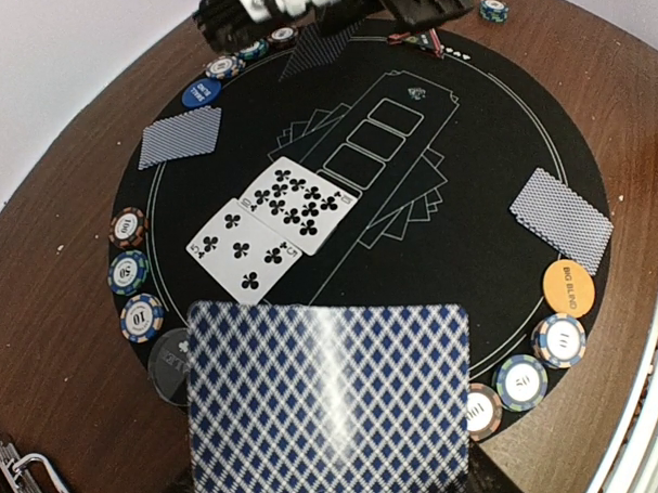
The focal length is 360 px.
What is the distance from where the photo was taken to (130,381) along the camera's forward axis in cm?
25.6

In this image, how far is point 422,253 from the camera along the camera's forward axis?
0.891ft

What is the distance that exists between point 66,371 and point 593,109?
609 millimetres

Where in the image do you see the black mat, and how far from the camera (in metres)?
[492,129], 0.314 metres

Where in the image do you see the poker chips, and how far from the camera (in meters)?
(141, 318), 0.265 meters

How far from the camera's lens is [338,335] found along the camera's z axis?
2.60 inches

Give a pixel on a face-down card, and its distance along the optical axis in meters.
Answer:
(327, 405), 0.063 meters

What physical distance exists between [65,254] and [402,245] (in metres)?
0.34

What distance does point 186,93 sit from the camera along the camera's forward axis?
1.240ft

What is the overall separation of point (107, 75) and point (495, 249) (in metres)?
0.56

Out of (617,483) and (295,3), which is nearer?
(295,3)

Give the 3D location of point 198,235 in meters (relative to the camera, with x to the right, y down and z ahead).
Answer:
(-0.111, -0.010, 0.299)

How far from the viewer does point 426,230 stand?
0.915 feet

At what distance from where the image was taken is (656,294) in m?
0.23

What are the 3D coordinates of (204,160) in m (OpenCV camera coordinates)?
(-0.121, -0.083, 0.334)

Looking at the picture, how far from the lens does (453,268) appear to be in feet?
0.86

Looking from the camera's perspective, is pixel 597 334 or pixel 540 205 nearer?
pixel 597 334

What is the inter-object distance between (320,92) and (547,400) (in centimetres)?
34.8

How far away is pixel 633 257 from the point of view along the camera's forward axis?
9.79 inches

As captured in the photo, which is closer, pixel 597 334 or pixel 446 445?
pixel 446 445
